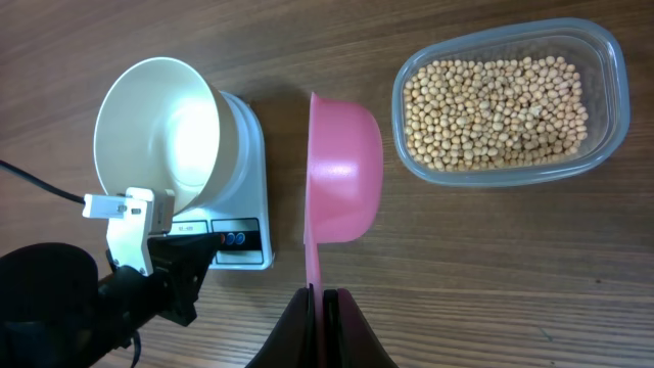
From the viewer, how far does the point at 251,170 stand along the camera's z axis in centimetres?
38.3

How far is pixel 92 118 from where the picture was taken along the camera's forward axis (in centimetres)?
52.0

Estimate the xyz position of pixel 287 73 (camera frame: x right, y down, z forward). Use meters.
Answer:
(-0.044, -0.134, 0.401)

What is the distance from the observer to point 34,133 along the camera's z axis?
571mm

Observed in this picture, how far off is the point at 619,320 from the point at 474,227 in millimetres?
134

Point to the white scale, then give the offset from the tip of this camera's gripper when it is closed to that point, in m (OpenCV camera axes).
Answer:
[248, 221], offset (-0.087, 0.009, 0.291)

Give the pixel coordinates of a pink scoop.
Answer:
(342, 168)

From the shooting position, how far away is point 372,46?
14.38 inches

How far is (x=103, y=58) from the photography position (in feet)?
1.699

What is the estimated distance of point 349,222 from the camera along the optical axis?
0.107 metres

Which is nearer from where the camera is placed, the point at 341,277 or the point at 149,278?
the point at 149,278

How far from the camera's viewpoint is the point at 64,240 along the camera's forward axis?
1.736 ft

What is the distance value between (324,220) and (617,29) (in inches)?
13.74

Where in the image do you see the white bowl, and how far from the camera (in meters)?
(158, 129), 0.404 meters

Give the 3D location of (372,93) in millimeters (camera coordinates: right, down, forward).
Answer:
(53, -99, 363)

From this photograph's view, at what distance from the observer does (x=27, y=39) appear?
0.591 meters

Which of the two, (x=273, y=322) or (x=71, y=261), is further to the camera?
(x=273, y=322)

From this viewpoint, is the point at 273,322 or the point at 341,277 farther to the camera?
the point at 273,322

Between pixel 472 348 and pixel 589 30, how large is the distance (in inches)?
11.21

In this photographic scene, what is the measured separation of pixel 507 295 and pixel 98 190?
564 millimetres
